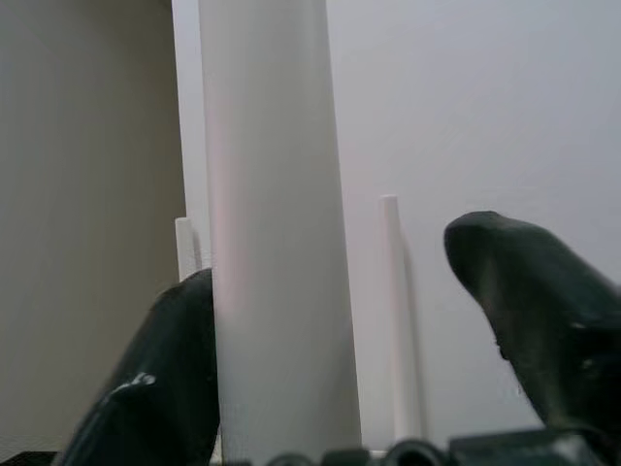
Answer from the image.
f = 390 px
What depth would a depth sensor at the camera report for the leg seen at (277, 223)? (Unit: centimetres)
The depth is 7.5 centimeters.

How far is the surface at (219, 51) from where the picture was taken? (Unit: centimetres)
It's about 7.9 centimeters away.

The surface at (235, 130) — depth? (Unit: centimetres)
The camera is 7.7 centimeters from the surface at (235, 130).

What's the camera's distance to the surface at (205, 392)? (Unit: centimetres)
It's roughly 7.4 centimeters from the lens.

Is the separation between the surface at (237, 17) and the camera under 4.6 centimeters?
no

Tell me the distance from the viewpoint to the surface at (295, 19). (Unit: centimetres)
7.8 centimeters.

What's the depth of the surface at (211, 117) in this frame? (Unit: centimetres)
It's roughly 8.2 centimeters from the lens.

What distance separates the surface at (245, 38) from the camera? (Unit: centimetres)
The depth is 7.7 centimeters.

